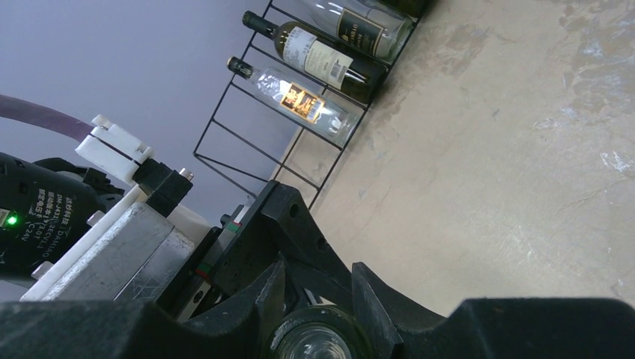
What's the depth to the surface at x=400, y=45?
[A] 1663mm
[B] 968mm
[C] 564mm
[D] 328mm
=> C
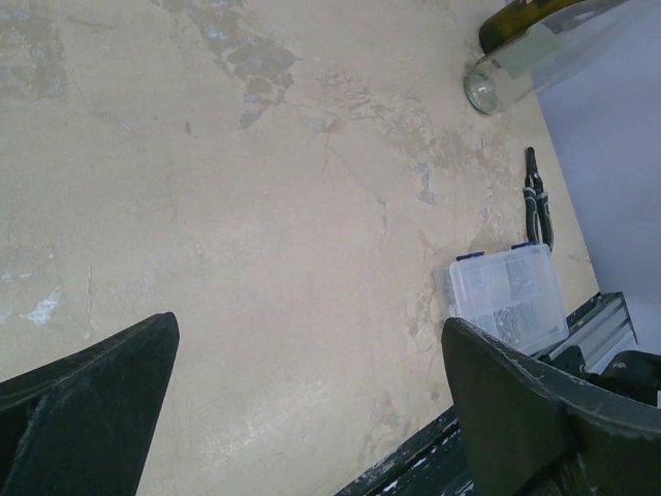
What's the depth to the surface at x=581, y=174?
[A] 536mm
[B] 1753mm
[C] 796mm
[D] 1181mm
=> C
